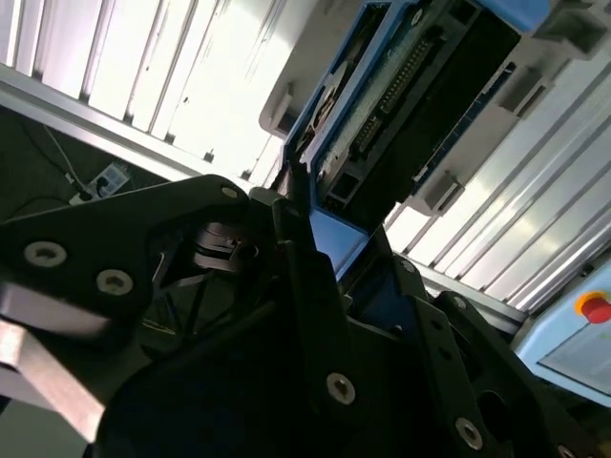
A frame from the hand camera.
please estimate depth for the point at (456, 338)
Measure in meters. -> Around 0.108 meters.
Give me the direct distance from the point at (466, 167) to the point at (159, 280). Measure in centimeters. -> Around 34.7 centimeters, point to point.
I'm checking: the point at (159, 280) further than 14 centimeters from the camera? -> No.
